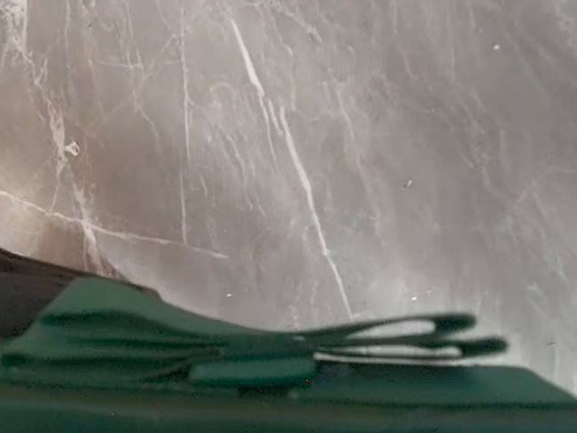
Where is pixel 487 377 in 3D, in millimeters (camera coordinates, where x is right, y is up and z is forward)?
(27, -21, 81)

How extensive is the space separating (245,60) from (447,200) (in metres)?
0.098

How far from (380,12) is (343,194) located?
64mm

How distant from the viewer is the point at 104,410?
0.222ft

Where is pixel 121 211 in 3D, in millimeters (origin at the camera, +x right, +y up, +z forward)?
(-77, 1, 271)

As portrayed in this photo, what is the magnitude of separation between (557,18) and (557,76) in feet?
0.060

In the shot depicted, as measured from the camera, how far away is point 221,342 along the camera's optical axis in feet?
0.250

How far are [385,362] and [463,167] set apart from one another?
161 millimetres

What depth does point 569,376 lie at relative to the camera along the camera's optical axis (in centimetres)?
21.5

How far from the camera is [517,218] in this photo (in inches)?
8.86

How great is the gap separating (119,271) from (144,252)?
1.6 centimetres

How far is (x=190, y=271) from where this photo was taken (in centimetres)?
25.9

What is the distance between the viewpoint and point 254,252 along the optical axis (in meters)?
0.252

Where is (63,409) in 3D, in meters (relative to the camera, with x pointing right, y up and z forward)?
(-0.027, -0.022, 0.068)

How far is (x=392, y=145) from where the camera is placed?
0.240 m

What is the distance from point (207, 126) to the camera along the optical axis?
0.861 feet

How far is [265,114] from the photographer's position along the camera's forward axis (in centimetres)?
25.5

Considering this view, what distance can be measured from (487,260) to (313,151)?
78mm
